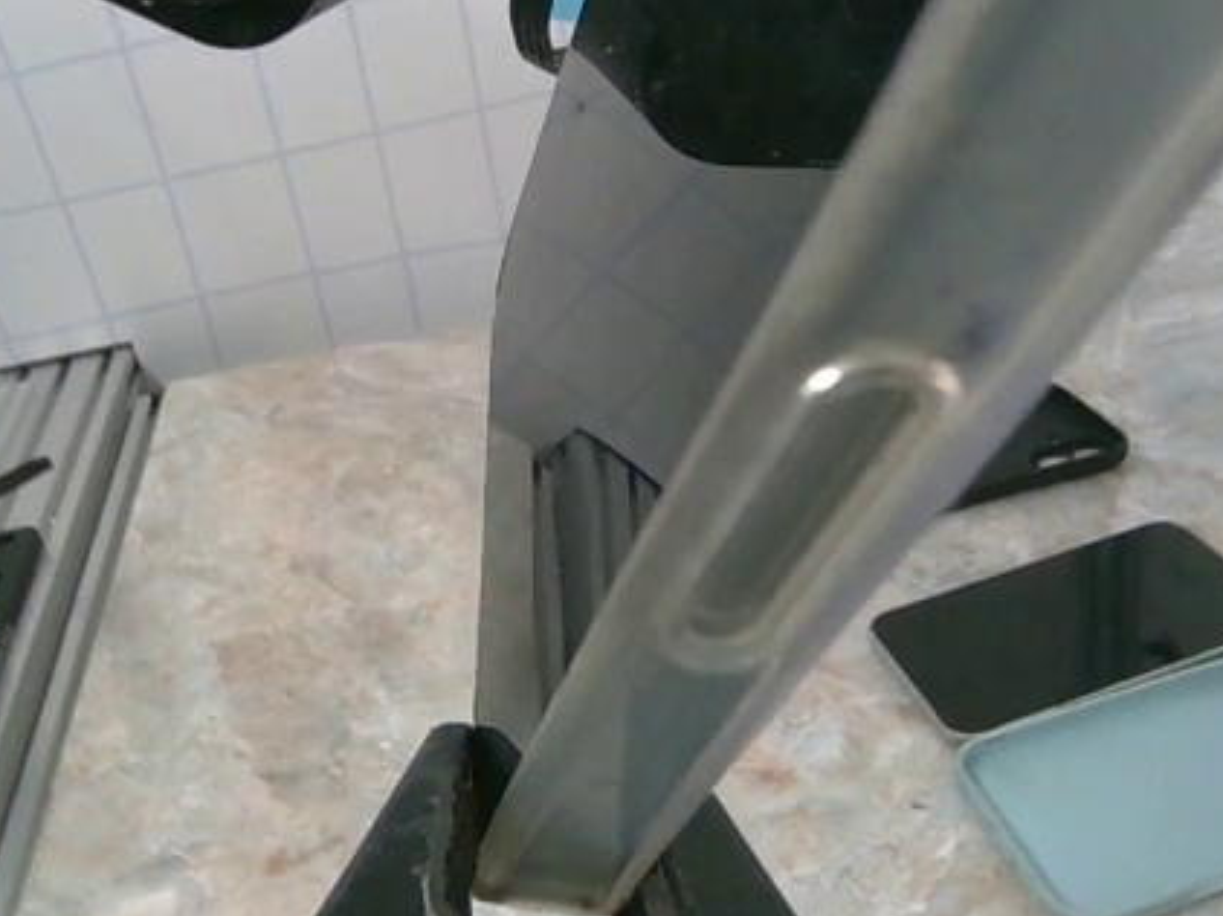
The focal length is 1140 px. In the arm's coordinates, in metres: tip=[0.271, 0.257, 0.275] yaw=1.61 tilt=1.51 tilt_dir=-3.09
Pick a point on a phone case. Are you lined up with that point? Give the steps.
Phone case: at (839, 427)
Where the gripper would land if it went straight down: below the picture
Offset right in the picture: about 0.018 m
Offset up in the picture: about -0.023 m (measured in the arm's xy plane; from this camera angle, the point appears above the landing spot)
Picture right, in the arm's axes = (cos(yaw), sin(yaw)) = (cos(1.61), sin(1.61)) = (-0.039, 0.999)
Picture up, in the arm's axes = (-sin(yaw), cos(yaw)) = (-0.999, -0.039)
Move = offset right * picture right + offset up * picture up = 0.018 * (-0.039, 0.999) + (-0.023) * (-0.999, -0.039) = (0.022, 0.019) m
New position = tip + move = (0.271, 0.257) + (0.022, 0.019) = (0.293, 0.276) m
Distance to move = sqrt(0.022^2 + 0.019^2) = 0.029 m
Lined up (within 0.02 m)? 0.029 >= 0.02, so no
